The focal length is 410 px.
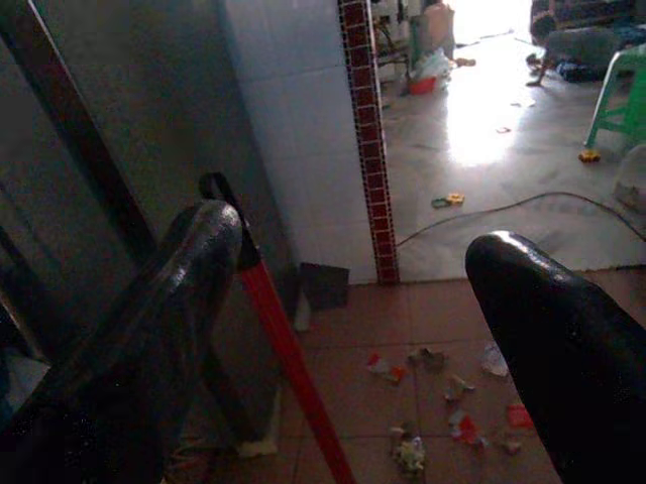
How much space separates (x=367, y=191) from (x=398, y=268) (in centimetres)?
30.4

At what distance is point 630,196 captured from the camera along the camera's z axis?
150.1 cm

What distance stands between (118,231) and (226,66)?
1.855 ft

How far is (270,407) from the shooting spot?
0.979 meters

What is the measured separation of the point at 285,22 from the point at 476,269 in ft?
3.629

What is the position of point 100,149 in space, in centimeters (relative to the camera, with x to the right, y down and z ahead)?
(-30.3, -12.7, 55.4)

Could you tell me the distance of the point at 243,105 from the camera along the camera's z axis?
42.04 inches

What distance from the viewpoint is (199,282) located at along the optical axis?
0.258 feet

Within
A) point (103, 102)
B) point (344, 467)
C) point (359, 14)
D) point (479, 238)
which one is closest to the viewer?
point (479, 238)

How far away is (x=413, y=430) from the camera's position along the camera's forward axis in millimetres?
965

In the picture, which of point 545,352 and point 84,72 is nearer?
point 545,352

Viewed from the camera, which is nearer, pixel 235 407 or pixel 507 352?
pixel 507 352

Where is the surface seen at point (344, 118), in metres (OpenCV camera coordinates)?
(0.057, -0.350, 1.154)

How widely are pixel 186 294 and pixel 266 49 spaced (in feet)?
3.743

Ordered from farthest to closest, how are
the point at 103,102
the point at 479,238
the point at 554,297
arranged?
the point at 103,102
the point at 479,238
the point at 554,297

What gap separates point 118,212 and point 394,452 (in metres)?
0.763

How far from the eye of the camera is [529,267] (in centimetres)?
8.3

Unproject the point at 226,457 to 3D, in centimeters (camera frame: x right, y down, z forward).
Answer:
(-23.4, 51.2, 98.2)

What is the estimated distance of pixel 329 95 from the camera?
112.5 centimetres

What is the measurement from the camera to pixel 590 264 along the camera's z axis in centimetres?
130.6

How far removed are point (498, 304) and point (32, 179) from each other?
0.680 metres

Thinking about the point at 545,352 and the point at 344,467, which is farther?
the point at 344,467

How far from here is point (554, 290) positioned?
2.89 inches
